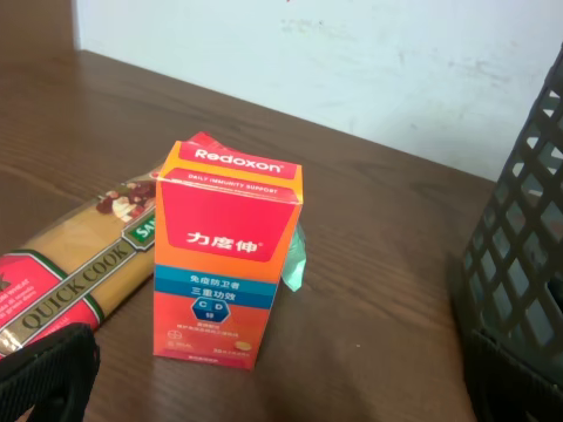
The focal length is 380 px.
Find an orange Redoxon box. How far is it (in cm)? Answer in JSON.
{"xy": [229, 199], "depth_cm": 17.7}
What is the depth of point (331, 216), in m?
0.426
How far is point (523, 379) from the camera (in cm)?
7.2
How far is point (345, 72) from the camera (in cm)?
57.1
